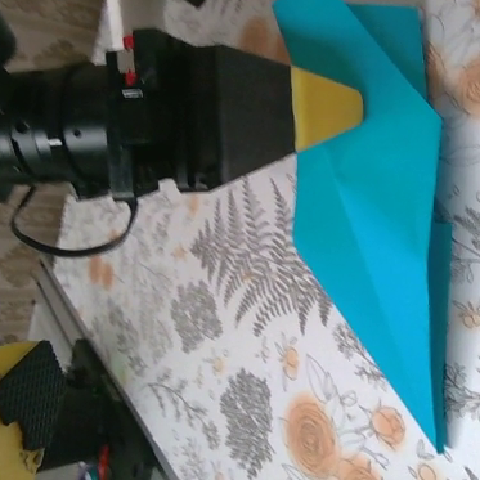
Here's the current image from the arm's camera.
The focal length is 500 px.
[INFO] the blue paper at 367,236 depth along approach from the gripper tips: 11.8 cm
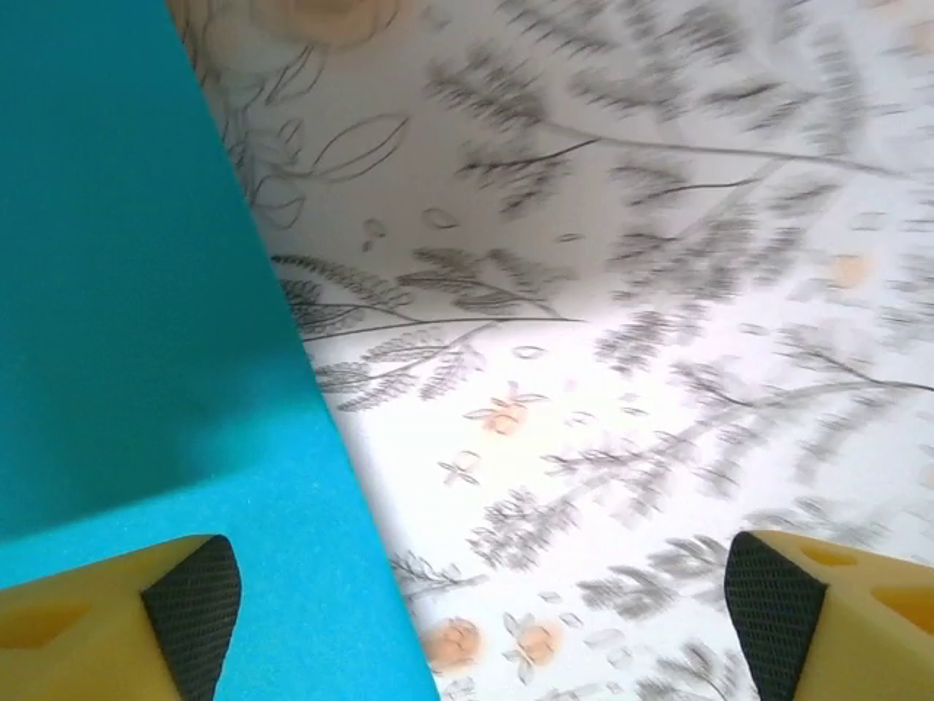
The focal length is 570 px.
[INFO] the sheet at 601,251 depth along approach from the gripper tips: 5.7 cm
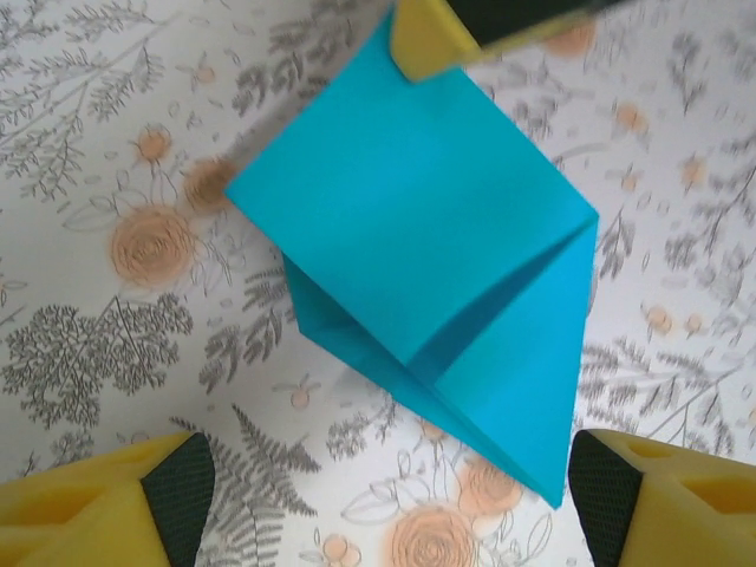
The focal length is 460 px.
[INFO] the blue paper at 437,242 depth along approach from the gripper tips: 9.3 cm
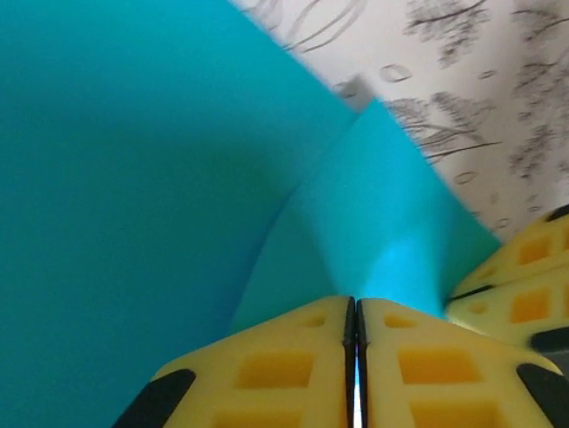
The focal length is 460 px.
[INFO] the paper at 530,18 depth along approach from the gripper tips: 5.6 cm
